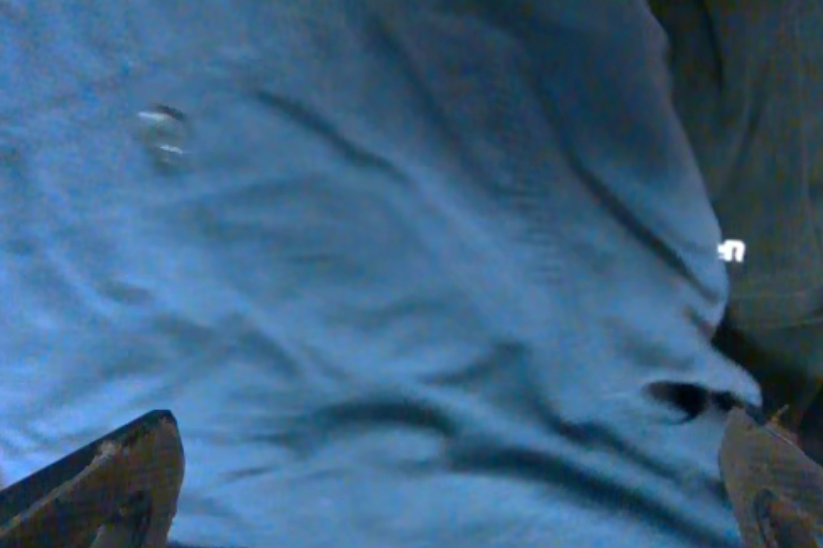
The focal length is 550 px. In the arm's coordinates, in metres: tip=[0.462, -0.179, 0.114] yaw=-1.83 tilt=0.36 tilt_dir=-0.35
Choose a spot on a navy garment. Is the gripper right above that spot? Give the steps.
Navy garment: pixel (311, 209)
Going straight down, the gripper lands at: (438, 327)
Offset right in the picture ≈ -0.045 m
Offset up in the picture ≈ 0.043 m
Picture right, in the arm's axes = (cos(yaw), sin(yaw)) = (cos(-1.83), sin(-1.83)) = (-0.256, -0.967)
Picture up, in the arm's axes = (-sin(yaw), cos(yaw)) = (0.967, -0.256)
Move = offset right · picture right + offset up · picture up = -0.045 · (-0.256, -0.967) + 0.043 · (0.967, -0.256) = (0.053, 0.033) m
New position = tip + move = (0.462, -0.179) + (0.053, 0.033) = (0.515, -0.146) m
Distance to move = √(0.053² + 0.033²) = 0.062 m
Lined up (within 0.02 m)? 0.062 ≥ 0.02, so no
